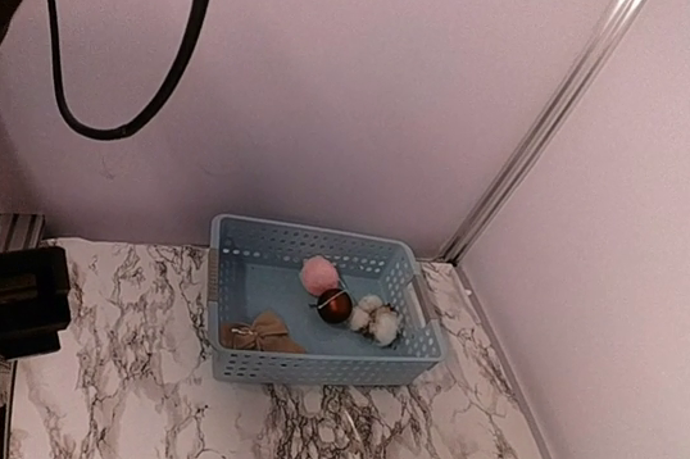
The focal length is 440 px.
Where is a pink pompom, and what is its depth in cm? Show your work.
Pixel: (318, 275)
Edge pixels: (311, 258), (326, 290)
Span in pixels = √((326 − 311)² + (290 − 258)²) = 35 px
True span ≈ 5.1 cm
Depth = focal length × true span ÷ span in pixels = 440 × 5.1 ÷ 35 = 64.1 cm
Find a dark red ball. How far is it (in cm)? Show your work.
Pixel: (334, 303)
Edge pixels: (317, 306), (352, 306)
Span in pixels = 352 − 317 = 35 px
True span ≈ 4.8 cm
Depth = focal length × true span ÷ span in pixels = 440 × 4.8 ÷ 35 = 60.3 cm
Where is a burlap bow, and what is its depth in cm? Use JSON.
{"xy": [267, 335], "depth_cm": 55.0}
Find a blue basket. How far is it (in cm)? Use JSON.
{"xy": [257, 254], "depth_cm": 62.6}
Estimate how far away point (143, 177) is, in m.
0.564
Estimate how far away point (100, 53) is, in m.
0.416
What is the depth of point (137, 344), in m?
0.488
